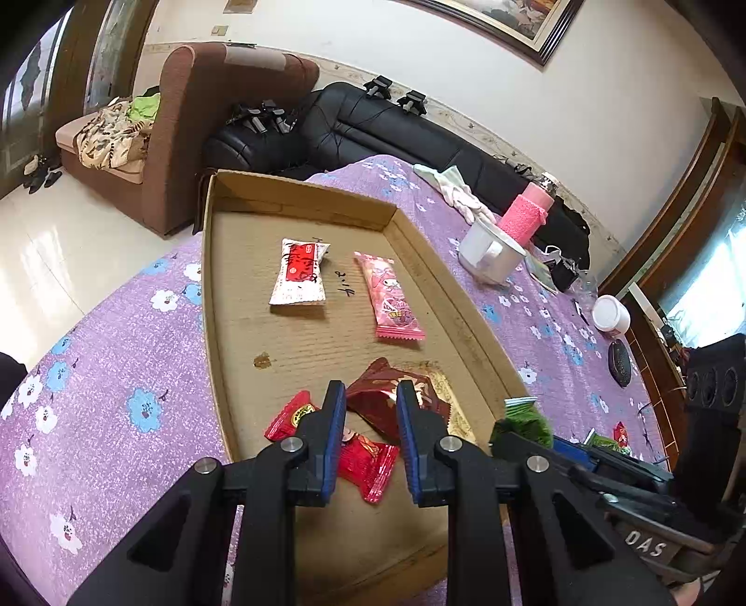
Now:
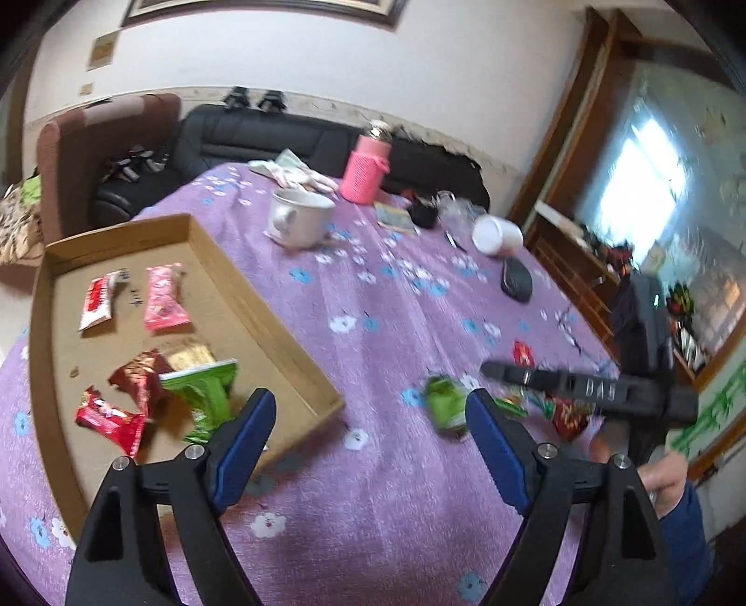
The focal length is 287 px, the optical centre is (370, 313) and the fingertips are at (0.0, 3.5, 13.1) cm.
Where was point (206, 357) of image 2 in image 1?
[448, 391]
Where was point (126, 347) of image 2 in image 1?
[342, 346]
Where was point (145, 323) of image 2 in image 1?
[376, 326]
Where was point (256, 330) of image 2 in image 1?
[478, 367]
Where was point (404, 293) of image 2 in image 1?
[559, 356]
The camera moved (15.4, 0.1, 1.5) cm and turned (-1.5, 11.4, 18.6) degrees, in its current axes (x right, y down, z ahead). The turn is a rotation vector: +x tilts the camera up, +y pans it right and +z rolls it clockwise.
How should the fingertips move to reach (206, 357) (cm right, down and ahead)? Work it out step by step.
Same point in image 1: (448, 391)
Lens distortion: too large to triangulate
Estimated depth ~ 19.1 cm
Right of the camera ~ -12.5 cm
Down from the camera ~ 3.4 cm
Offset = (right, down, depth) - fingertips = (-12.5, 3.4, 19.1) - (0.0, 3.5, 13.1) = (-12.5, -0.1, 6.0) cm
Would the fingertips close on that exact spot? no
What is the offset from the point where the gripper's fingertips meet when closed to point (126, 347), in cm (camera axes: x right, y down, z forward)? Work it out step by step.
Same point in image 1: (342, 346)
Lens distortion: too large to triangulate
Estimated depth ~ 17.1 cm
Right of the camera ~ -20.1 cm
Down from the camera ~ 2.8 cm
Offset = (right, down, depth) - fingertips = (-20.1, 2.8, 17.1) - (0.0, 3.5, 13.1) = (-20.1, -0.7, 4.0) cm
Would the fingertips close on that exact spot? no
